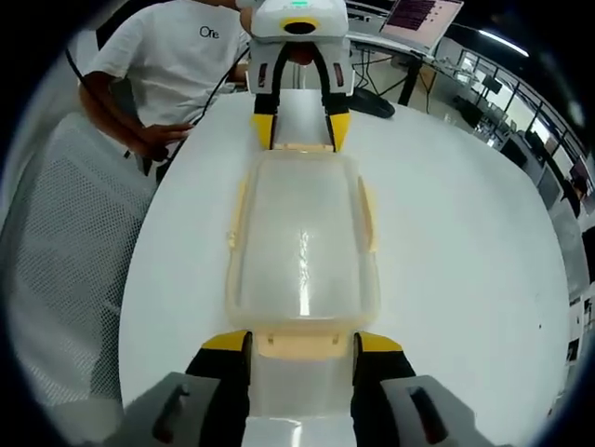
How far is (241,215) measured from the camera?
163 mm

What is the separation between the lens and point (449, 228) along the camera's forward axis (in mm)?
173

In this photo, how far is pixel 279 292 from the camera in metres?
0.14

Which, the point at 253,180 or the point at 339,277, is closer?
the point at 339,277

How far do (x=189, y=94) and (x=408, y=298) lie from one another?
64.2cm

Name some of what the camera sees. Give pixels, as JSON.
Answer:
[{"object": "clear plastic container", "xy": [302, 242]}, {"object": "white T-shirt", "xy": [177, 66]}, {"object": "laptop", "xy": [420, 19]}, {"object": "grey mesh chair", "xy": [65, 251]}]

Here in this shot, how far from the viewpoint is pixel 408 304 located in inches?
5.37

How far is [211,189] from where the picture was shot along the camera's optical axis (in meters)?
0.18

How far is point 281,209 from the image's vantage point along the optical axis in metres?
0.17

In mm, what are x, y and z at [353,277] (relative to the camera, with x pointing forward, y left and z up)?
(146, -43, -31)

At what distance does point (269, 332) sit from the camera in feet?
0.39

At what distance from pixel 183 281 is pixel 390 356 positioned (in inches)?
6.07

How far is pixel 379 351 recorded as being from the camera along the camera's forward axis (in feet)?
0.27

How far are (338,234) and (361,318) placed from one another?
71 millimetres

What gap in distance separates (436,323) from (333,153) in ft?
0.68

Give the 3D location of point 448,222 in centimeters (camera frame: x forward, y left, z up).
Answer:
(17.7, -17.2, 1.7)

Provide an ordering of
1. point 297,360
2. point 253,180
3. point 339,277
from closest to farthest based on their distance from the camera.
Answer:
point 297,360 → point 339,277 → point 253,180

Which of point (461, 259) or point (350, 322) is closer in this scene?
point (350, 322)
